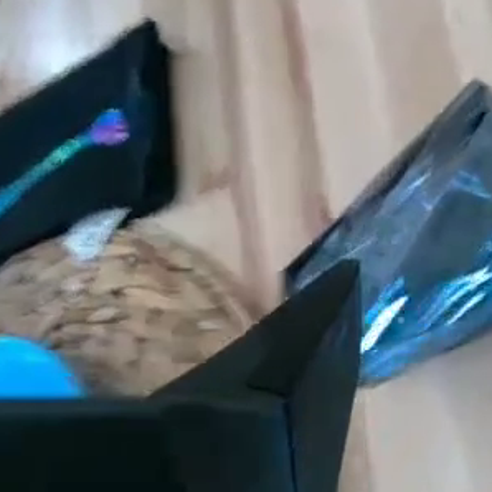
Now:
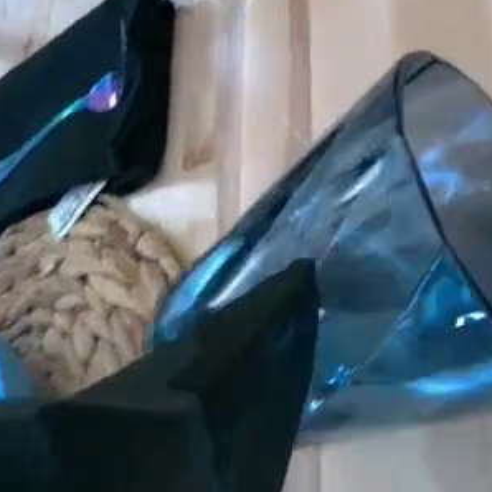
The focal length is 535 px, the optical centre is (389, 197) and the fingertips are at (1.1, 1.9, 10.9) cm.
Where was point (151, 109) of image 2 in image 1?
[163, 141]
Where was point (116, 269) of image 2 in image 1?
[153, 281]
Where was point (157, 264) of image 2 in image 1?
[194, 272]
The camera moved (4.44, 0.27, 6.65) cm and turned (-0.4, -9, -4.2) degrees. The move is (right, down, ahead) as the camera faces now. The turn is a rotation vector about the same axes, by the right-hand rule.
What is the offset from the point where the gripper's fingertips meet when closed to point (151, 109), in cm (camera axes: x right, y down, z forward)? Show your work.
Match in image 1: (163, 141)
Lens distortion: small
Corrected for the turn = (163, 141) rotated by (0.4, 9, 4.2) degrees = (261, 128)
Parallax in x = 261 - 151 = 110 px
Pixels from centre = 261 - 389 = -128 px
Depth = (focal length * move right - pixels from centre * move ahead) / parallax = (535 * 4.44 - (-128) * 6.65) / 110 = (2375.4 - (-851.2)) / 110 = 3226.6 / 110 = 29.3 cm
Right of the camera = (x - centre x) * depth / focal length = (151 - 389) * 29.3 / 535 = -13.0 cm
Down from the camera = (y - centre y) * depth / focal length = (109 - 197) * 29.3 / 535 = -4.8 cm
Offset = (right, down, depth) - fingertips = (-13.0, -4.8, 29.3) - (1.1, 1.9, 10.9) = (-14.1, -6.7, 18.4) cm
Is that point where the fingertips would close? no
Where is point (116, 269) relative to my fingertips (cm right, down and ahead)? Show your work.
Match in image 1: (153, 281)
Lens distortion: small
Corrected for the turn = (153, 281) rotated by (0.4, 9, 4.2) degrees = (243, 259)
Parallax in x = 243 - 116 = 127 px
Pixels from centre = 243 - 389 = -146 px
Depth = (focal length * move right - pixels from centre * move ahead) / parallax = (535 * 4.44 - (-146) * 6.65) / 127 = (2375.4 - (-970.9)) / 127 = 3346.3 / 127 = 26.3 cm
Right of the camera = (x - centre x) * depth / focal length = (116 - 389) * 26.3 / 535 = -13.4 cm
Down from the camera = (y - centre y) * depth / focal length = (269 - 197) * 26.3 / 535 = 3.5 cm
Offset = (right, down, depth) - fingertips = (-13.4, 3.5, 26.3) - (1.1, 1.9, 10.9) = (-14.5, 1.6, 15.4) cm
Is that point where the fingertips would close? no
